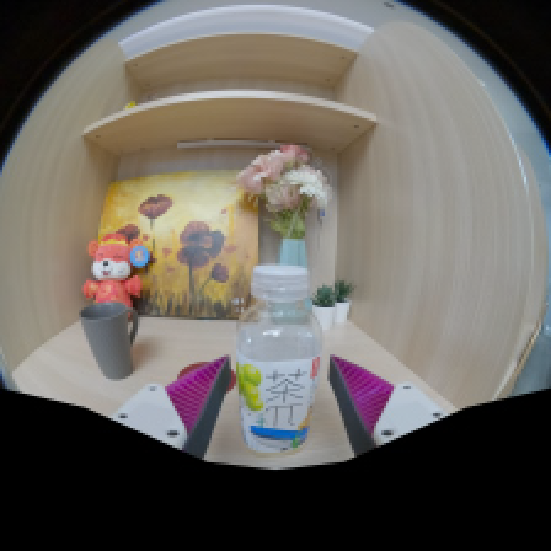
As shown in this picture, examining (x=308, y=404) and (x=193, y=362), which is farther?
(x=193, y=362)

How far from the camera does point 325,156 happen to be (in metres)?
0.59

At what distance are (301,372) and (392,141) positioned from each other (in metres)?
0.44

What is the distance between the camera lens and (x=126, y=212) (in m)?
0.49

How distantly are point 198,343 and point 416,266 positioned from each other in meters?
0.42

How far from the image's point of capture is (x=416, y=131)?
0.24 meters

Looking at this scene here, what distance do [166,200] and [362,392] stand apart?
1.965 ft

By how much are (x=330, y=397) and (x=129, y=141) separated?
0.76 meters

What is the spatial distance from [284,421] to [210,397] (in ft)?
0.24

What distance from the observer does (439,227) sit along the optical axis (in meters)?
0.24

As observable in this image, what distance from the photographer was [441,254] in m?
0.24

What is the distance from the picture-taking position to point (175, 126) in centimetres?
40.5

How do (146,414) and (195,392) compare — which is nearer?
(146,414)

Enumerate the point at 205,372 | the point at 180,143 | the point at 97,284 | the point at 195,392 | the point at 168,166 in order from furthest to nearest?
the point at 168,166, the point at 180,143, the point at 97,284, the point at 205,372, the point at 195,392

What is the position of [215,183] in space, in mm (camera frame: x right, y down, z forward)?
(-163, -245, 526)

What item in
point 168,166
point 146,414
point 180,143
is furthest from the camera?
point 168,166

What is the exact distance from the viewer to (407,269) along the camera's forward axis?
1.073 ft

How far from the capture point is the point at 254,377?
13.0cm

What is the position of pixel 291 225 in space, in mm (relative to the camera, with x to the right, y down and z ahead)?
(34, -110, 469)

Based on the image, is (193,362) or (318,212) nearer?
(193,362)

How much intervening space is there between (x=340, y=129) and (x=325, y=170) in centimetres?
17.9

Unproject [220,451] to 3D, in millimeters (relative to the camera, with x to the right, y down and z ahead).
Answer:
(-55, 174, 150)

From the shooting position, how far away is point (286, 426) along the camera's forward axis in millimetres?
139
